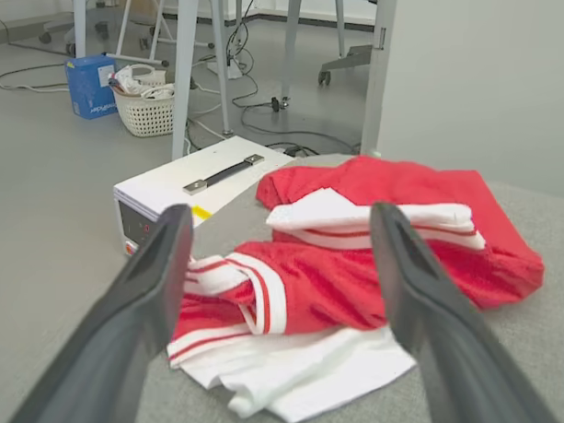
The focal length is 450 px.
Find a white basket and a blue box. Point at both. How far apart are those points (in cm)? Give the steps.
White basket: pixel (146, 113), depth ≈ 141.4 cm
Blue box: pixel (89, 70), depth ≈ 152.9 cm
Difference in the image plane ≈ 28.1 cm
Depth difference = 152.9 − 141.4 = 11.5 cm
Total distance = √(difference in the image plane² + depth difference²) = √(28.1² + 11.5²) = 30.4 cm
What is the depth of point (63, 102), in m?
1.805
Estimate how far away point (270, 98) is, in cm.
179.9
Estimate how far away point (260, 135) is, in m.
1.500
